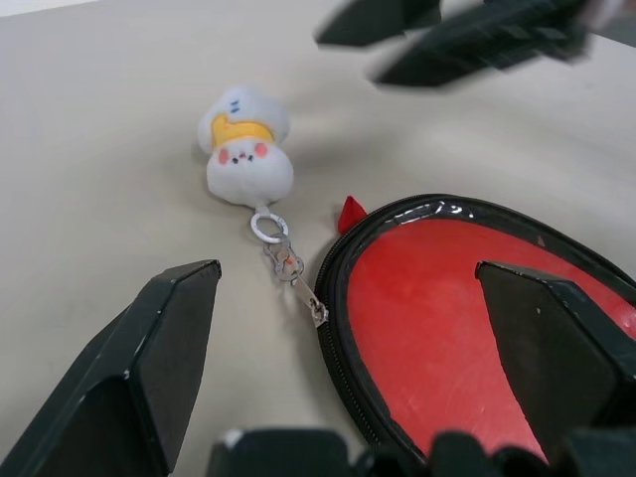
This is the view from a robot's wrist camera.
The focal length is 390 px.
Operator: Guess how far the plush charm at [243, 149] is from the lens. Reply in plain English.
Robot: Looks like 21.2 cm.
Operator: How far would I have to move to get from pixel [282, 276] to the plush charm at [243, 149] in a straight line? Reply in plain English.
Robot: Just about 7.2 cm.
Operator: Which of these two is further from the camera: pixel [457, 380], pixel [243, 265]? Reply in plain English.
Robot: Pixel [243, 265], I'd say.
